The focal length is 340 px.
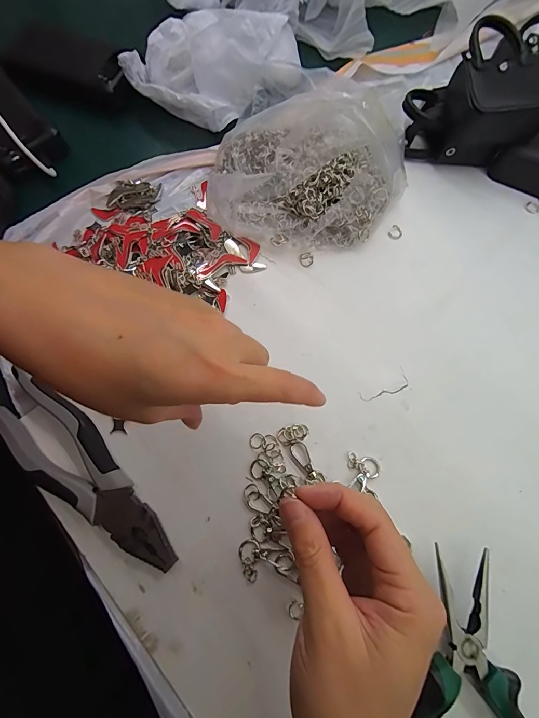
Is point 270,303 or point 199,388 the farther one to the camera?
point 270,303

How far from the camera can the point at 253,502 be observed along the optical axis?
25.5cm

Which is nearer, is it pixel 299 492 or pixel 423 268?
pixel 299 492

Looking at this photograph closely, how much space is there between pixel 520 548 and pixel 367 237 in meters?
0.270

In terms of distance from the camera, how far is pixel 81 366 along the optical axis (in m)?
0.139

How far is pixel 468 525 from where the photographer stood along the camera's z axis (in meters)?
0.248

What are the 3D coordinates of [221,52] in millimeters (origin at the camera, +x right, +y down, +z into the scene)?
(-47, -303, 340)

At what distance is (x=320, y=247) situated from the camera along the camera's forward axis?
321 millimetres

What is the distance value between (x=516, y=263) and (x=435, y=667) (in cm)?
32.0

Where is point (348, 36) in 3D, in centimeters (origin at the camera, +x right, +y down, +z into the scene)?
(8.6, -35.2, 37.5)

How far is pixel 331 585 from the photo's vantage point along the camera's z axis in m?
0.156

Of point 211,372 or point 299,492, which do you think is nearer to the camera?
point 211,372

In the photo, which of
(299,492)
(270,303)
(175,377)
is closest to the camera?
(175,377)

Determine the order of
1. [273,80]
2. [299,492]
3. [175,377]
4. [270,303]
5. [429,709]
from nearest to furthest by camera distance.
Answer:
[175,377], [299,492], [429,709], [270,303], [273,80]

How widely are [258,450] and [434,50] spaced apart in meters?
0.477

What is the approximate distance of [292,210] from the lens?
32.0 centimetres

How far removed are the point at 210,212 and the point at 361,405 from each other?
225 mm

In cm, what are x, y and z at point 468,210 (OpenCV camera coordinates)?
(19.4, -14.5, 33.5)

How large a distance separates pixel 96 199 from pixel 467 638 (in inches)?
18.26

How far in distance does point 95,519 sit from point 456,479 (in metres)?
0.264

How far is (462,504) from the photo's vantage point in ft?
0.828

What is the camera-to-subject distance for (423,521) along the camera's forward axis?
248 mm

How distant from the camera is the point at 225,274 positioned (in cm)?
31.5
